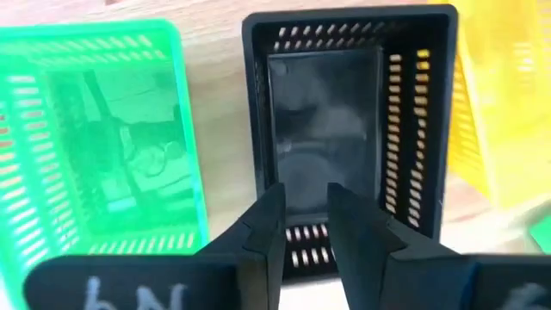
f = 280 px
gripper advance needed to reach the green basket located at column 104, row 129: 10.0 centimetres
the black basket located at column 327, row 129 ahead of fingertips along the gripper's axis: 10.7 centimetres
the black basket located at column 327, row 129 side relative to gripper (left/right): right
